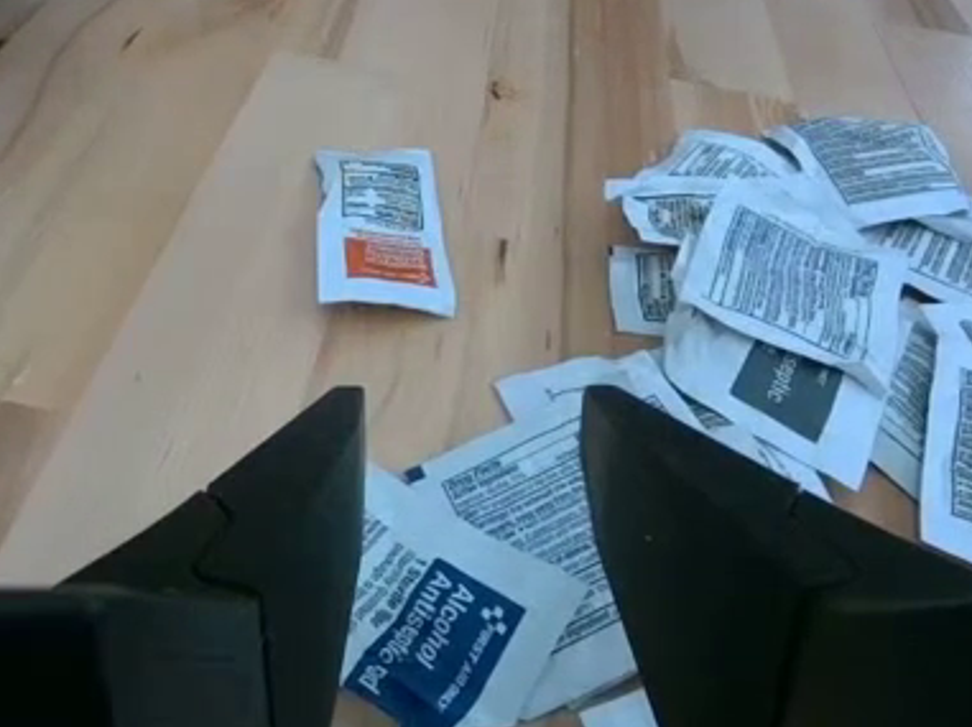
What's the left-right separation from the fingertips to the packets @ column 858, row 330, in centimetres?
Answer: right: 9
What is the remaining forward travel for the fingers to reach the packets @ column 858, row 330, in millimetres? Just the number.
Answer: 76
